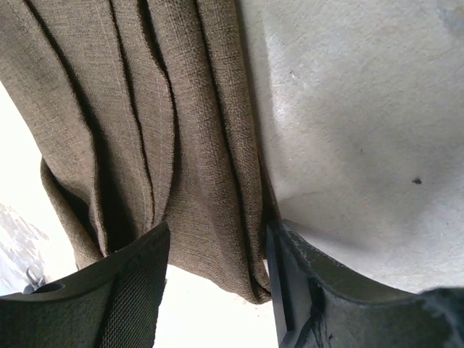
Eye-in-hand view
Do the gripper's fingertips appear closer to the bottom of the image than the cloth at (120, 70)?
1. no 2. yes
2.
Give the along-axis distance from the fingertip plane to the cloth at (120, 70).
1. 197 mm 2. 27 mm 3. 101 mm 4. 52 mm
4.
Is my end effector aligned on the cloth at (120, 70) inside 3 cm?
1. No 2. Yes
1.
